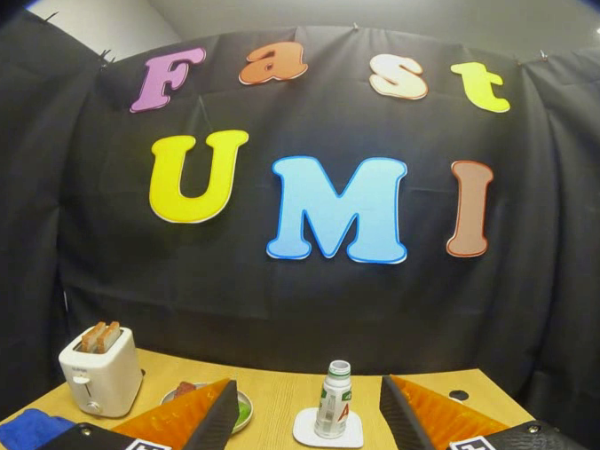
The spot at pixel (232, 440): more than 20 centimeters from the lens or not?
Yes.

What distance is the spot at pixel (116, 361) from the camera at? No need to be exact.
44 centimeters.

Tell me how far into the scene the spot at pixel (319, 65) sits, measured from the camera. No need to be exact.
81 centimeters.

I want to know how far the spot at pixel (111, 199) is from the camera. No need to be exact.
85 centimeters.

